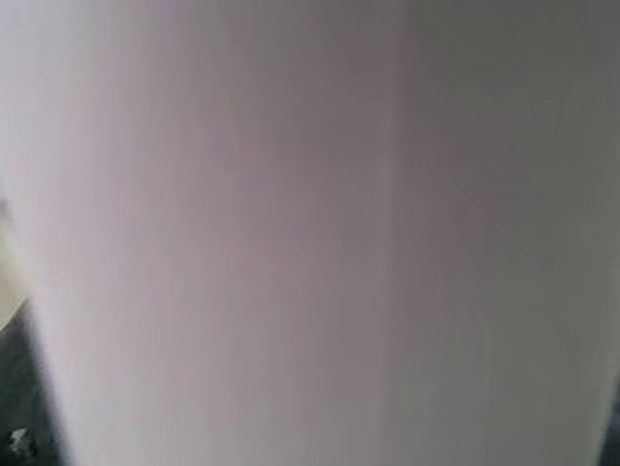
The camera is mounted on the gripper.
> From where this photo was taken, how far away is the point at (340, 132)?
It's roughly 4.9 centimetres from the lens.
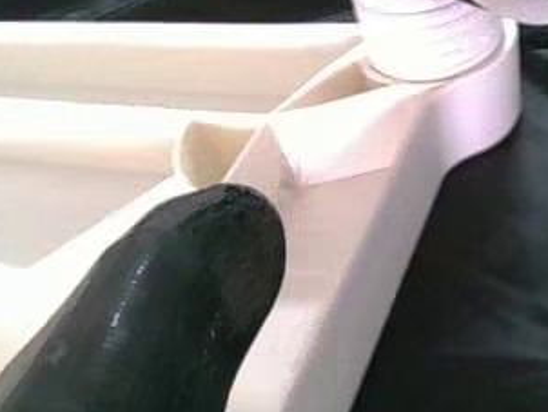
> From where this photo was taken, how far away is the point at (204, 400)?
It's roughly 7.6 centimetres from the lens.
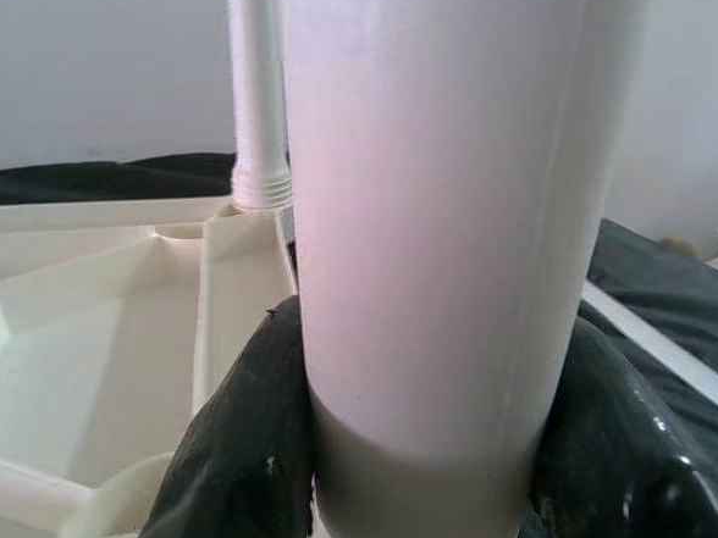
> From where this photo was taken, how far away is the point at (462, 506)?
It's roughly 6.6 centimetres from the lens.
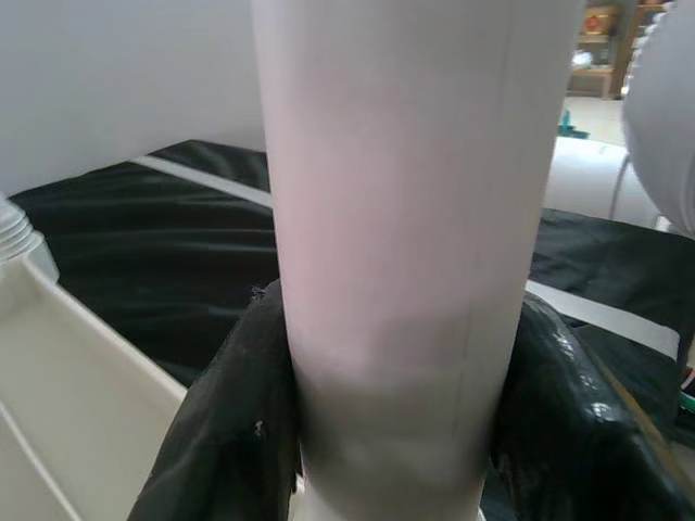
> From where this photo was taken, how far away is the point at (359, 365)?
It's roughly 5.9 centimetres from the lens.
